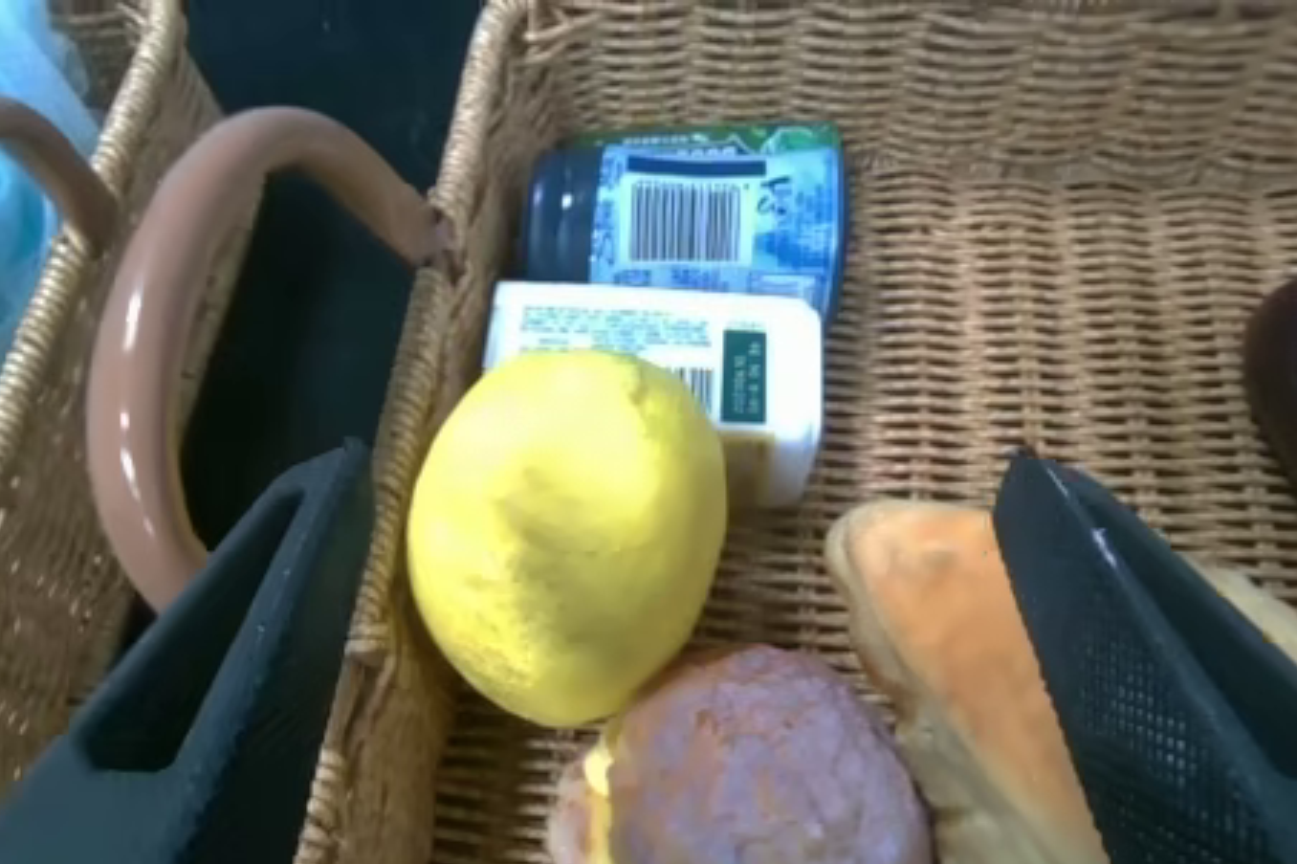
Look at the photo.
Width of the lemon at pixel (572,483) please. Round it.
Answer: about 0.06 meters
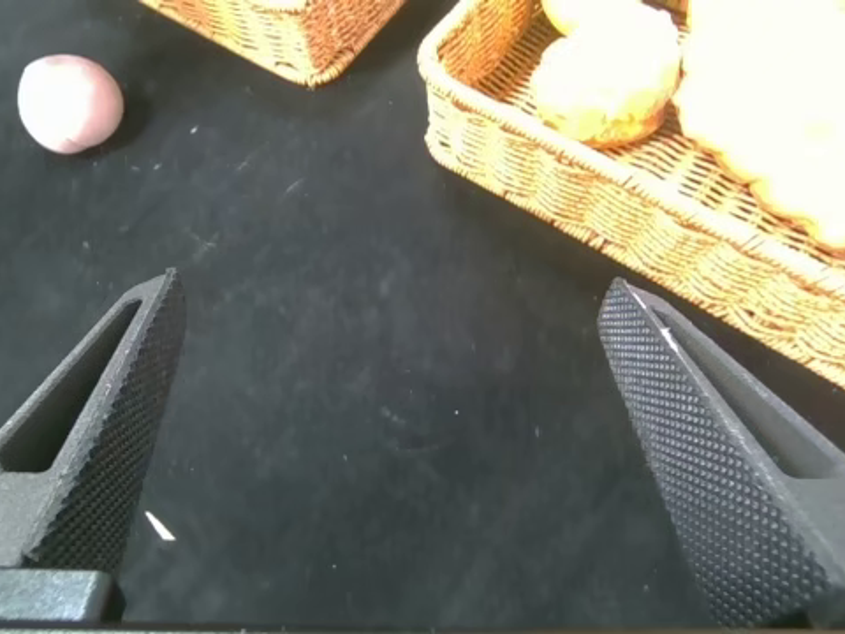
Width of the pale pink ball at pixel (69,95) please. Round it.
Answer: about 0.07 meters
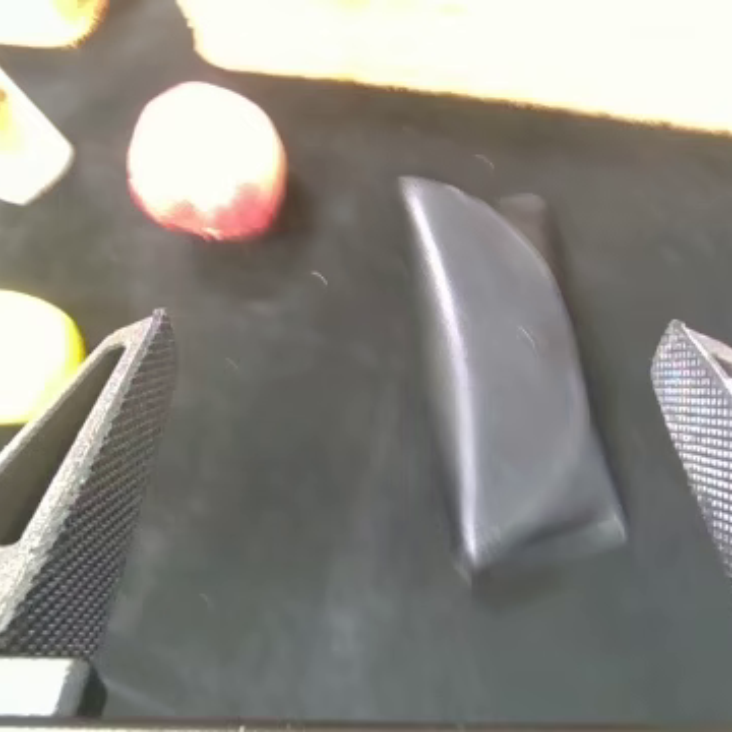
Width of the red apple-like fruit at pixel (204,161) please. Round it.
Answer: about 0.07 meters
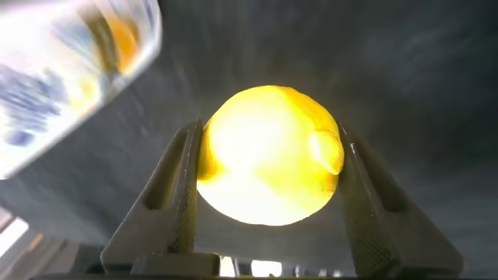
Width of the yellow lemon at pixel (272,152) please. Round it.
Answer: about 0.06 meters
